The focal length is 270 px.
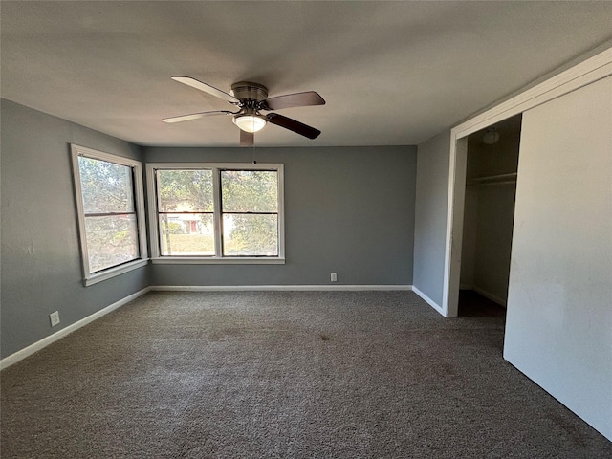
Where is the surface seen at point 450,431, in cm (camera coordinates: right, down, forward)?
(89, 124, 163)

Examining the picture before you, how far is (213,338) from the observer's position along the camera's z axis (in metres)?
2.80

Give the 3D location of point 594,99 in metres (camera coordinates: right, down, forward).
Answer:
(1.73, -0.78, 1.60)

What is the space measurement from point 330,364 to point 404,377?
0.60 m

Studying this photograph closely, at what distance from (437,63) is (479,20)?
405 mm

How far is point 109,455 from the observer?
4.85ft

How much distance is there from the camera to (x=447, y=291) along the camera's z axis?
3264mm

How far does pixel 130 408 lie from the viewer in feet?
5.97

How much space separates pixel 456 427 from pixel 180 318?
2.96 metres

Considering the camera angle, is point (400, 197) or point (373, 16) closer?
point (373, 16)

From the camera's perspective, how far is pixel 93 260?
3.25 meters

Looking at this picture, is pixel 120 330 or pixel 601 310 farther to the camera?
pixel 120 330

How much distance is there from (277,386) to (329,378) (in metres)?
0.42

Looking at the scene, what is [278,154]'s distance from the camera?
4156mm

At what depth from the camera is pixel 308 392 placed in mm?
1975

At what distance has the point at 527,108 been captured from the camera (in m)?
2.07

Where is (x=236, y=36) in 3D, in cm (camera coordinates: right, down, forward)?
(-37, -103, 143)

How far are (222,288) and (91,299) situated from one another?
1675mm

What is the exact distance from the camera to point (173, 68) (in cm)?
176

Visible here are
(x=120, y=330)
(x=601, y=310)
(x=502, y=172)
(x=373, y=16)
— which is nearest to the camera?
(x=373, y=16)

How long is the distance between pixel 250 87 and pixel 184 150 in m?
2.68

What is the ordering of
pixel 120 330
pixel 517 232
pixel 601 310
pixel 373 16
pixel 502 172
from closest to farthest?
pixel 373 16 < pixel 601 310 < pixel 517 232 < pixel 120 330 < pixel 502 172

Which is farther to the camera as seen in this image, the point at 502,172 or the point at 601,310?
the point at 502,172
